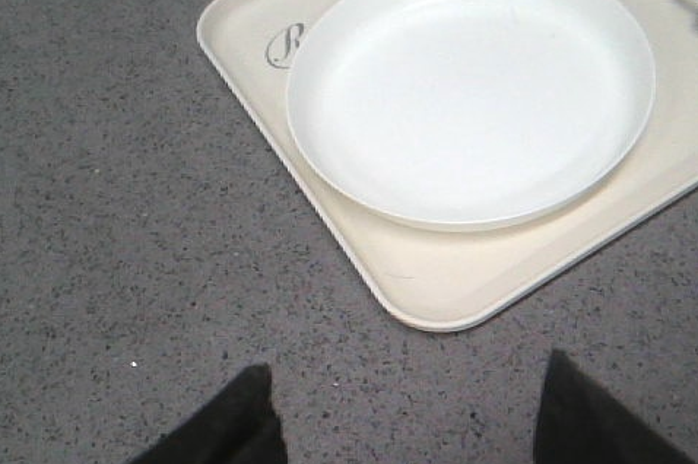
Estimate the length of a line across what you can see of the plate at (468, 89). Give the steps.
True size ≈ 18.2 cm
Edge pixels: (286, 93), (653, 93)
Size in pixels = 653 - 286 = 367 px
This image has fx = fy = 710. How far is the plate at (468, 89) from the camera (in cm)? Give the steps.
Distance = focal length * true size / size in pixels = 710 * 18.2 / 367 = 35.2 cm
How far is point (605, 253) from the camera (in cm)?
32.0
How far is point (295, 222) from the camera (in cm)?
34.8
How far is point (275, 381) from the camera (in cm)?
30.4
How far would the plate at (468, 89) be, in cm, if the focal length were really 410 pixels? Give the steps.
Distance = focal length * true size / size in pixels = 410 * 18.2 / 367 = 20.3 cm
